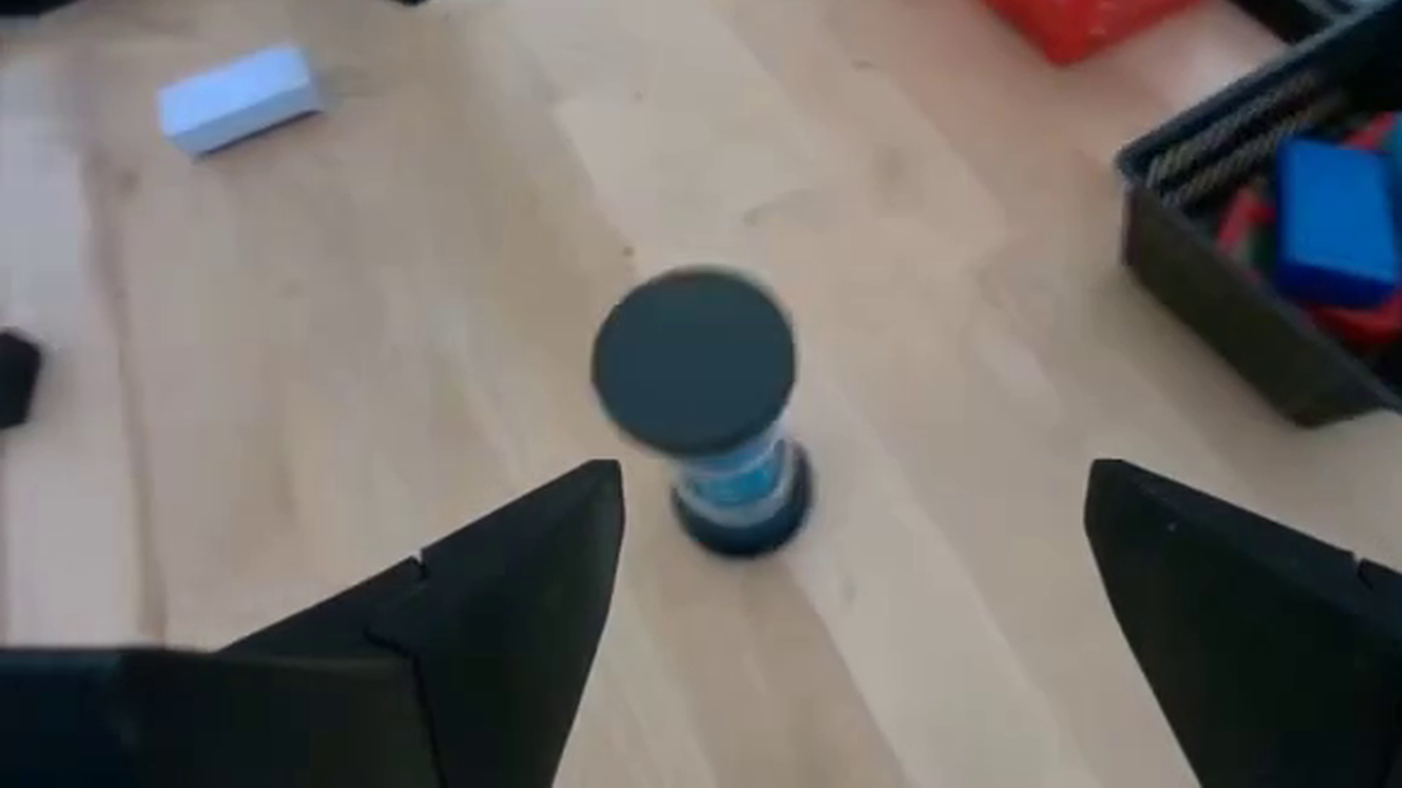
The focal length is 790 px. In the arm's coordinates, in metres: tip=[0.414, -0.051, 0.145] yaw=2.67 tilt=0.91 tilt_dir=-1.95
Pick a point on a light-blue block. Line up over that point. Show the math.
Light-blue block: pixel (259, 90)
Spot straight below the gripper: (866, 673)
Gap right in the image ~ -0.253 m
Gap up in the image ~ 0.236 m
Image right, in the arm's axes = (cos(yaw), sin(yaw)) = (cos(2.67), sin(2.67)) = (-0.891, 0.454)
Image up, in the arm's axes = (-sin(yaw), cos(yaw)) = (-0.454, -0.891)
Move = gap right * image right + gap up * image up = -0.253 * (-0.891, 0.454) + 0.236 * (-0.454, -0.891) = (0.118, -0.325) m
Goal = tip + move = (0.414, -0.051) + (0.118, -0.325) = (0.532, -0.376) m
Distance to move = sqrt(0.118**2 + (-0.325)**2) = 0.346 m
Lined up to begin with (within 0.02 m)? 0.346 >= 0.02, so no
